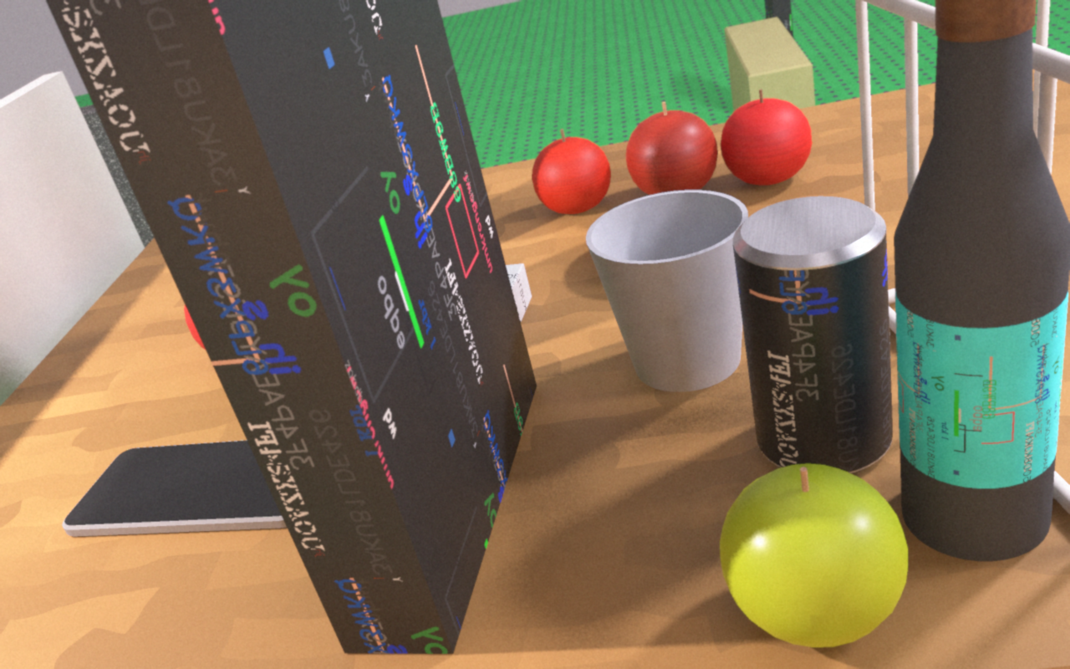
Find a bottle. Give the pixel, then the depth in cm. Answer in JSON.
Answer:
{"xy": [980, 298], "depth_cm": 33.6}

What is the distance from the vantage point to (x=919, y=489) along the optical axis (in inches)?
15.78

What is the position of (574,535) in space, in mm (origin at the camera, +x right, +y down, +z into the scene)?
(19, 98, 465)

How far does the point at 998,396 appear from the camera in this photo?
35.5cm

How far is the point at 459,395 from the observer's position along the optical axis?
17.75 inches

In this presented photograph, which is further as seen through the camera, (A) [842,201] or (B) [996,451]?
(A) [842,201]

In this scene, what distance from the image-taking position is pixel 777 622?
35.7cm

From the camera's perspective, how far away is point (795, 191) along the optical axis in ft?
2.434

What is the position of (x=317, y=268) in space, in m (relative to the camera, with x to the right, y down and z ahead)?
(-0.075, -0.023, 0.327)

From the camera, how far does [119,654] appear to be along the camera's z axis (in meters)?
0.462

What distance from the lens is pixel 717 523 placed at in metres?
0.451

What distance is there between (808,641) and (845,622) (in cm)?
1.8

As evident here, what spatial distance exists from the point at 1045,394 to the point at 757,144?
0.401m

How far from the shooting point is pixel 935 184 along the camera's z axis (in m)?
0.336

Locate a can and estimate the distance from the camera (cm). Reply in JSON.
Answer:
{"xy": [817, 331], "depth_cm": 41.5}

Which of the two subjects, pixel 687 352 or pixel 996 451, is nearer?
pixel 996 451

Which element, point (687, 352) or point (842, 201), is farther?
point (687, 352)

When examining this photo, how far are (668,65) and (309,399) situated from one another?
3158mm

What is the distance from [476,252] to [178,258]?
7.49 inches
